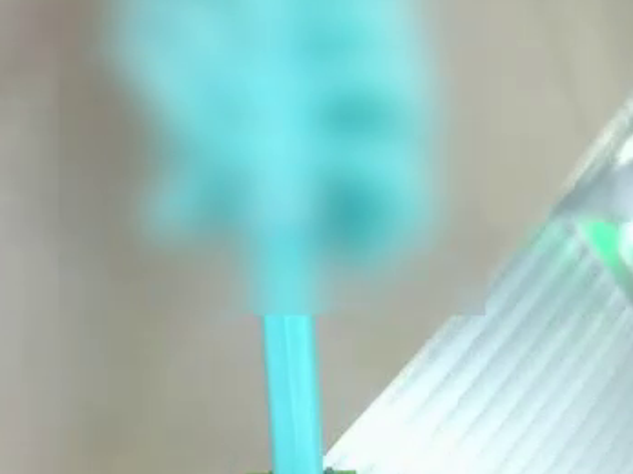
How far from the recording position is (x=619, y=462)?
2.384 feet

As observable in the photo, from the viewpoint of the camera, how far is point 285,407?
11.4 centimetres

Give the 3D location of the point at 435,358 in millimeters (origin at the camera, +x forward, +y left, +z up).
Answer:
(651, -120, -120)

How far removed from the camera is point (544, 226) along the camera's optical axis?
72.1 cm

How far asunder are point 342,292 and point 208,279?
0.10 m

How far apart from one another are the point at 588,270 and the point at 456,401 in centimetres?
23.3

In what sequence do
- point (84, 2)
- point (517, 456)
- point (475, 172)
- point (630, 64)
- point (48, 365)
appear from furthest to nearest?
point (517, 456), point (630, 64), point (475, 172), point (84, 2), point (48, 365)

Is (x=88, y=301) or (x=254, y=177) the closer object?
(x=254, y=177)

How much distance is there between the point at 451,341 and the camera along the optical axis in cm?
66.1

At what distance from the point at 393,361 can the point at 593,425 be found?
390 millimetres

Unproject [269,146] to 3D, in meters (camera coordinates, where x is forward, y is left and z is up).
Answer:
(0.117, 0.008, 0.016)

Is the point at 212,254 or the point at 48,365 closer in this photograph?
the point at 48,365

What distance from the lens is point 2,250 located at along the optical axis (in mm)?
379

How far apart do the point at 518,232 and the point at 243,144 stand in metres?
0.45

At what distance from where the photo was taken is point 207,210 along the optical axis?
0.12 m

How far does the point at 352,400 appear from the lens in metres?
0.46

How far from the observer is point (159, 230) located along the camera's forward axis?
0.42 m
